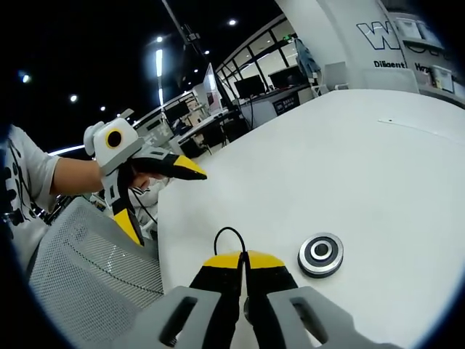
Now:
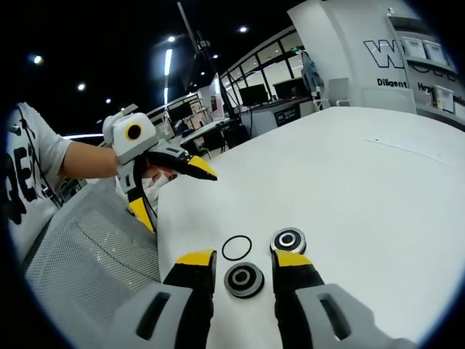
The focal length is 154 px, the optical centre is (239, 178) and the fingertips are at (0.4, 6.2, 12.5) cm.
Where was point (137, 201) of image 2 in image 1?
[122, 212]
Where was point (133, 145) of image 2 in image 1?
[115, 153]
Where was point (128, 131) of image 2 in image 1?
[108, 139]
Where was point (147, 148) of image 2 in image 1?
[130, 155]
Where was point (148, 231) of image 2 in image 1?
[136, 245]
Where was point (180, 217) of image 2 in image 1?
[179, 223]
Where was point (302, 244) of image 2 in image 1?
[340, 256]
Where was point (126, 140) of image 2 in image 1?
[107, 149]
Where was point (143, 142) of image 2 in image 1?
[125, 149]
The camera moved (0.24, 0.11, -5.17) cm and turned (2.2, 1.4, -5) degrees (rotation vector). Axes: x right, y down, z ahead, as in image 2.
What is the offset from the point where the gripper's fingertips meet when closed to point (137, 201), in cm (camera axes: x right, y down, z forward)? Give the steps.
In image 1: (122, 212)
Lens distortion: too large to triangulate
Depth: about 15.9 cm
Right of the camera: about -12.6 cm
Down from the camera: about 2.8 cm
Offset = (right, down, depth) - fingertips = (-12.6, 2.8, 15.9) - (0.4, 6.2, 12.5) = (-13.0, -3.4, 3.4) cm
Between the fingers? no
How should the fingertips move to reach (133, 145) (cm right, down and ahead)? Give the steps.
In image 1: (115, 153)
Lens distortion: too large to triangulate
Depth: about 19.0 cm
Right of the camera: about -16.1 cm
Down from the camera: about -5.0 cm
Offset = (right, down, depth) - fingertips = (-16.1, -5.0, 19.0) - (0.4, 6.2, 12.5) = (-16.5, -11.2, 6.5) cm
Between the fingers? no
